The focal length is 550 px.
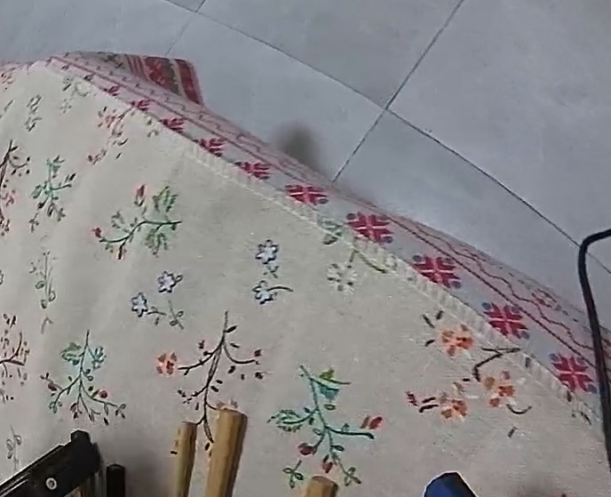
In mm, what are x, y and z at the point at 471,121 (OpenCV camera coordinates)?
(147, -113, 457)

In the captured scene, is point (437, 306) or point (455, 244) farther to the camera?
point (455, 244)

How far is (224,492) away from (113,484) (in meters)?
0.060

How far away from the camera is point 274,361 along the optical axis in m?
0.196

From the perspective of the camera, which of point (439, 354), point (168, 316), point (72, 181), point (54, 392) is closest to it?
point (439, 354)

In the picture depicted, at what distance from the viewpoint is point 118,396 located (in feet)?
0.749

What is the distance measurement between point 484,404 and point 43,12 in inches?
37.78

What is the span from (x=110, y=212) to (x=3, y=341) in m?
0.109

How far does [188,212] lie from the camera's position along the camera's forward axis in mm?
222

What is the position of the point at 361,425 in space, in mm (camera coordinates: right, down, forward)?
(20, 58, 176)

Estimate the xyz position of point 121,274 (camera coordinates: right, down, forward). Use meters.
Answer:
(-0.083, 0.011, 0.237)

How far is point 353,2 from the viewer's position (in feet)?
1.751

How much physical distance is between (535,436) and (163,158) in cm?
18.1

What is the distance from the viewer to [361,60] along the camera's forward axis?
1.701 feet

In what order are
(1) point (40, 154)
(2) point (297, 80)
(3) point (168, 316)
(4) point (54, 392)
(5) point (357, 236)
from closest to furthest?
1. (5) point (357, 236)
2. (3) point (168, 316)
3. (4) point (54, 392)
4. (1) point (40, 154)
5. (2) point (297, 80)

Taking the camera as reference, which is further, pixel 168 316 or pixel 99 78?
pixel 99 78

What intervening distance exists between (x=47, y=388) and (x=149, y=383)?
0.072m

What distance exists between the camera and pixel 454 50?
1.560 ft

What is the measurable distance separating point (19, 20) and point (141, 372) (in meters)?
0.922

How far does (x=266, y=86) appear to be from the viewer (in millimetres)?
564

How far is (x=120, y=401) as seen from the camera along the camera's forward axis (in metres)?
0.228

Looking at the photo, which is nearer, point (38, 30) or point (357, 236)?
point (357, 236)

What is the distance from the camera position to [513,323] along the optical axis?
172mm
